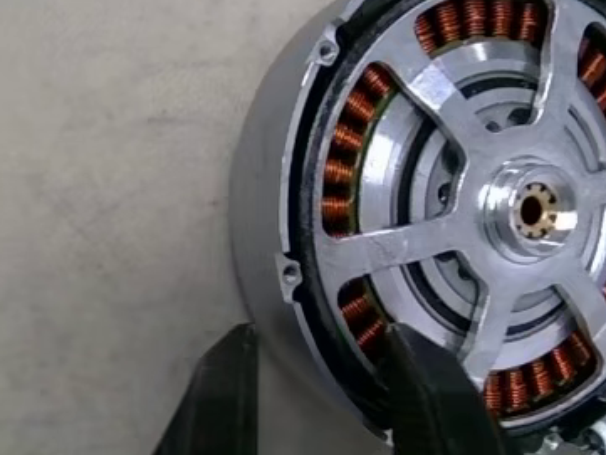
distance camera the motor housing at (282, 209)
9.8 centimetres.
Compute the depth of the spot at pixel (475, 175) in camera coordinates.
10.7 centimetres.
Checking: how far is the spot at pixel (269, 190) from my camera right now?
10.1 centimetres.
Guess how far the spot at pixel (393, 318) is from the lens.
10.4 centimetres.
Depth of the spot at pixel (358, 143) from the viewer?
10.3 centimetres.
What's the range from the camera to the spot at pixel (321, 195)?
10.2 centimetres.
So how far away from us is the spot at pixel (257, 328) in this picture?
10.6 centimetres.
